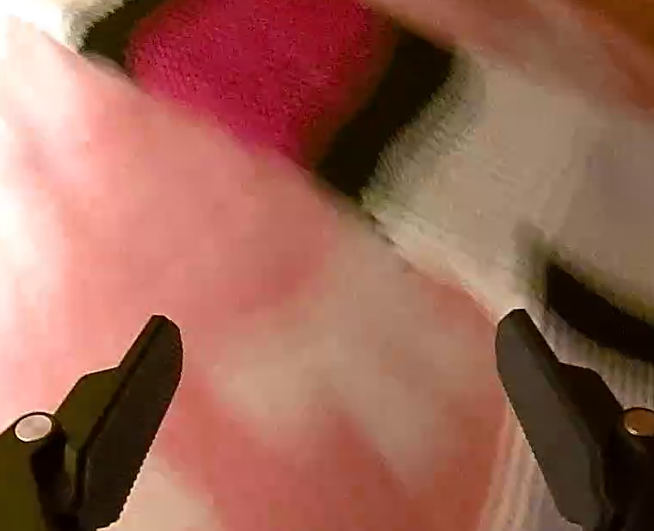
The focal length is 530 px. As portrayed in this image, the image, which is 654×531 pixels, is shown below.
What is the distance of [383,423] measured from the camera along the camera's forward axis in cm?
21.4

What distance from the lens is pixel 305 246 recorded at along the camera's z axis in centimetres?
23.9

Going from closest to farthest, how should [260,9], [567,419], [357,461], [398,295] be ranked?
[567,419] → [357,461] → [398,295] → [260,9]

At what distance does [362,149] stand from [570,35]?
23.5 centimetres

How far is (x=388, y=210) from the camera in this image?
0.840 feet

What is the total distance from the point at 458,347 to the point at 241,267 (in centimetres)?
10.4

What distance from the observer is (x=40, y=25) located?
0.805 ft

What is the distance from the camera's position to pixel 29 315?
0.639 feet

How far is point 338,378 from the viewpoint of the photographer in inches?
8.59

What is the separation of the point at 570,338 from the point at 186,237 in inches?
7.48

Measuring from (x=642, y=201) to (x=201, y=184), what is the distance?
10.78 inches

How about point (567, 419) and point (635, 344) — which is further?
point (635, 344)

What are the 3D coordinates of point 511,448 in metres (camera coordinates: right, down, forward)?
(0.080, 0.084, 0.218)

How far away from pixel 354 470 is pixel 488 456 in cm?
6.1

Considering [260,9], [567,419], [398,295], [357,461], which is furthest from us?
[260,9]

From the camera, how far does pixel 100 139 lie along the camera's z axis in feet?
0.762

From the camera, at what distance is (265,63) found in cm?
27.0

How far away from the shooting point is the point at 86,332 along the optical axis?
0.653 feet

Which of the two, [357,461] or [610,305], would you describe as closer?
[357,461]

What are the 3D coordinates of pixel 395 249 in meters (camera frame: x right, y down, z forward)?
(0.032, -0.008, 0.250)

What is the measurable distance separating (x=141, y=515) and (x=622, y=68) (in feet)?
1.446

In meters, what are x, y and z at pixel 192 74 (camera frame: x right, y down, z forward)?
(-0.070, -0.096, 0.254)

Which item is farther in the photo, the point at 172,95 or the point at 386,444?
the point at 172,95
